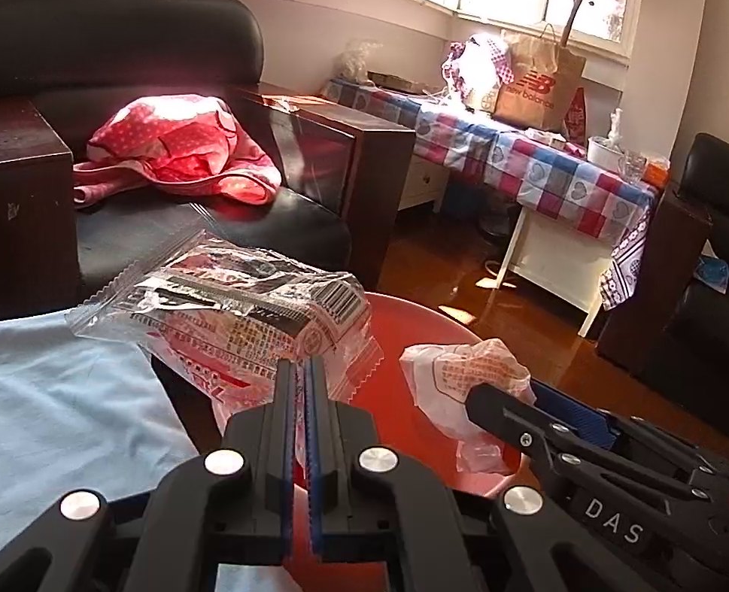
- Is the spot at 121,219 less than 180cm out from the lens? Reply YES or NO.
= YES
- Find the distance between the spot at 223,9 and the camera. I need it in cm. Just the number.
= 106.5
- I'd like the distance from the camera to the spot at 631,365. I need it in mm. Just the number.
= 1314
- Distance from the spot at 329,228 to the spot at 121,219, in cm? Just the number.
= 41.0
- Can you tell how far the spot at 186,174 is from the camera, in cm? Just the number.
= 88.6
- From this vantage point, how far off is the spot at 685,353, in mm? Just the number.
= 1173
